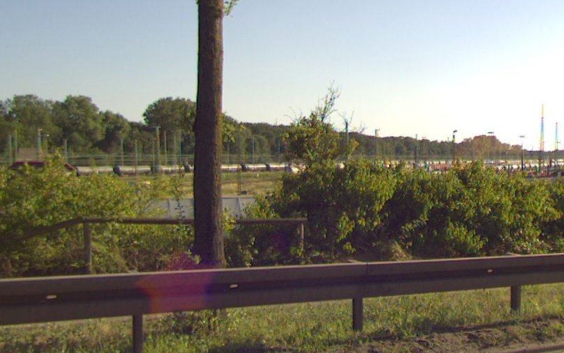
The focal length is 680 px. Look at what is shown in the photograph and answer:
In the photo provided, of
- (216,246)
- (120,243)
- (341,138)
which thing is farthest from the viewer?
(341,138)

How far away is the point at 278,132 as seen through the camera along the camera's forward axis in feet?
51.9

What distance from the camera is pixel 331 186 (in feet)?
38.0

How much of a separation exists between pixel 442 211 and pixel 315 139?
581 cm

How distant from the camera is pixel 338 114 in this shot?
18.0m

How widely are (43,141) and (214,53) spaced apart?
3787 millimetres

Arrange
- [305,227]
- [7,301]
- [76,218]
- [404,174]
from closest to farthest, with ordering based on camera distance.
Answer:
[7,301]
[76,218]
[305,227]
[404,174]

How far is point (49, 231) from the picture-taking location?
32.3 feet

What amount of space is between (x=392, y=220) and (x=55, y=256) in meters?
5.45

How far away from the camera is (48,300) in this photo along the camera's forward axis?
499 centimetres

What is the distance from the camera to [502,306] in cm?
696

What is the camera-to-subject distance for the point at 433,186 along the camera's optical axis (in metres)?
11.8

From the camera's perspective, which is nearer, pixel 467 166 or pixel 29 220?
pixel 29 220

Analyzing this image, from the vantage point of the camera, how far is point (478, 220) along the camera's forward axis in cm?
1200

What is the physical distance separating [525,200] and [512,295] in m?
6.05

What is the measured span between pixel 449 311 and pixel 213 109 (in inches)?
122

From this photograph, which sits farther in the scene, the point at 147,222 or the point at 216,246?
the point at 147,222

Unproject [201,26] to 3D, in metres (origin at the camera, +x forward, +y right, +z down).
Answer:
(6.29, -0.71, -1.30)

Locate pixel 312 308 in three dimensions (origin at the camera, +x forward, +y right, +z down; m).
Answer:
(7.11, 0.33, 1.32)

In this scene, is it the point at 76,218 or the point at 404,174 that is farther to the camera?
the point at 404,174

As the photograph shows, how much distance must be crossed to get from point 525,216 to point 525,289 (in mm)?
4479

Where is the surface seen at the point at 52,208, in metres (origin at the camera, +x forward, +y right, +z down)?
(9.25, -2.91, 0.40)

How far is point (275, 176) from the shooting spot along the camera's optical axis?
18329mm
